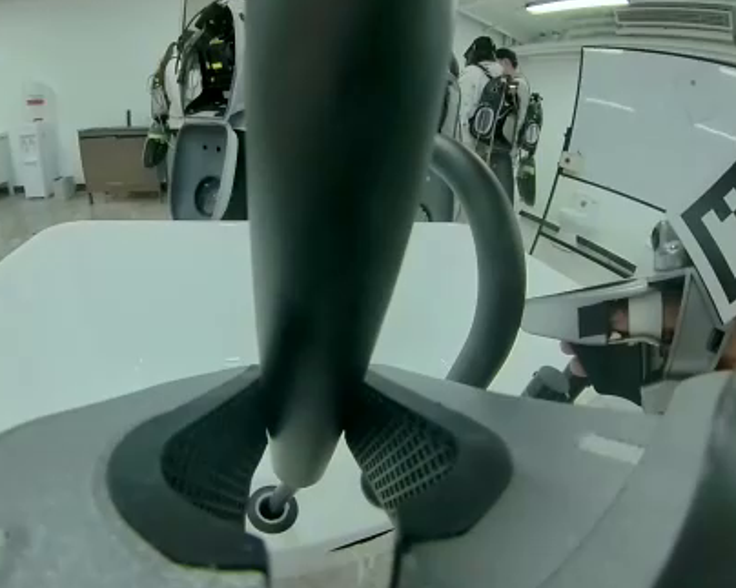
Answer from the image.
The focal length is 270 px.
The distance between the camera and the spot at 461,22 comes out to 2.58 m.
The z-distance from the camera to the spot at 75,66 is 1.11 m.
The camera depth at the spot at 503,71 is 1.27 m.
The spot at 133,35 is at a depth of 1.28 m.
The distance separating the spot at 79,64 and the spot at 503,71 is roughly 3.72 m.
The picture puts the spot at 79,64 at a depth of 1.12 m.
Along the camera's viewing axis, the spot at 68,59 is 1.01 m out.
